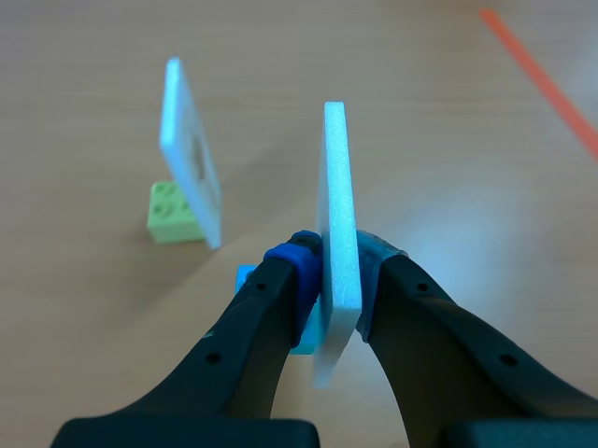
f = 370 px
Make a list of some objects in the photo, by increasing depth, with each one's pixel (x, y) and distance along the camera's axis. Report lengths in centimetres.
- green toy brick: [170, 219], 20.9 cm
- red tape strip: [567, 111], 31.3 cm

